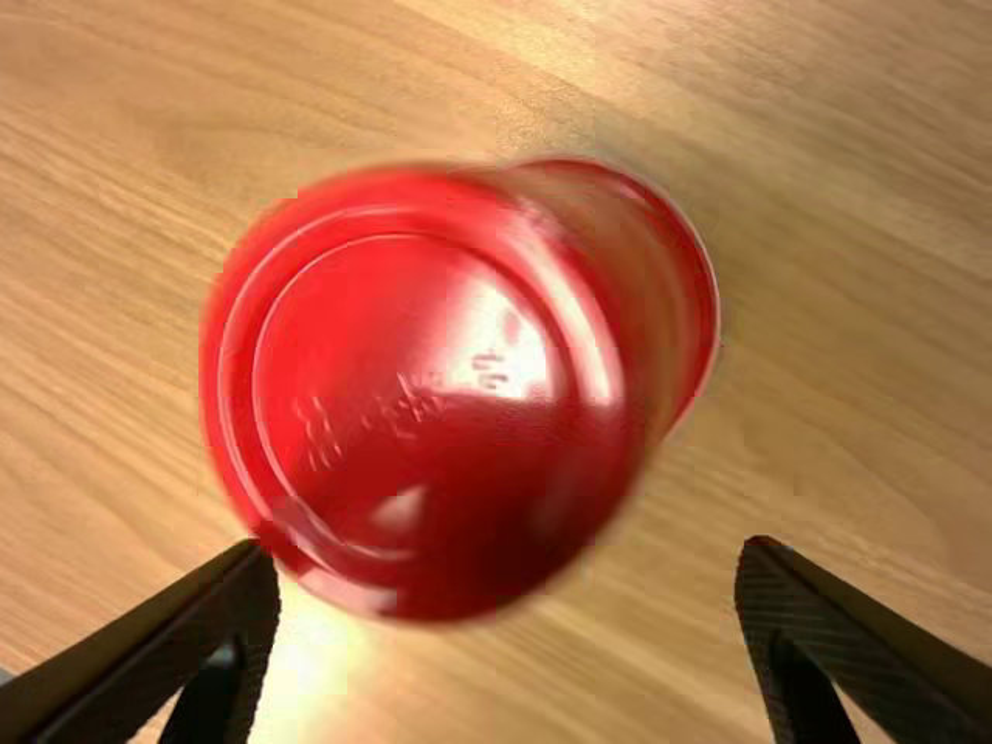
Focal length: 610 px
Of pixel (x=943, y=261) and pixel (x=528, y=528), pixel (x=528, y=528) is higher.
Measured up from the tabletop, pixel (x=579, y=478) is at 11.1 cm.
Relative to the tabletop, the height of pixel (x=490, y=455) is 11.1 cm.
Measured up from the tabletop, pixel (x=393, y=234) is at 11.3 cm.
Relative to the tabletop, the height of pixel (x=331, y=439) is 11.2 cm.
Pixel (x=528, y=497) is 11.2 cm above the tabletop.
